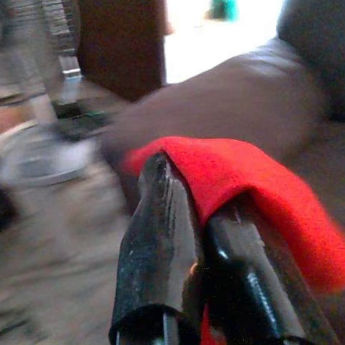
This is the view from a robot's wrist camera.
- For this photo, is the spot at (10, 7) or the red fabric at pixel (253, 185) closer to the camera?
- The red fabric at pixel (253, 185)
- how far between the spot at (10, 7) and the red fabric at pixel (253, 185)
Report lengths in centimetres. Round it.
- 65 centimetres
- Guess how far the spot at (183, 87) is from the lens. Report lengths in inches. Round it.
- 27 inches
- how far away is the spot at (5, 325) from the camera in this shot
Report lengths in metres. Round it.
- 0.87 metres
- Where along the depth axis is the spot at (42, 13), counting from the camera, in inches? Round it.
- 22 inches
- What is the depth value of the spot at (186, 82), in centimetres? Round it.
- 71 centimetres
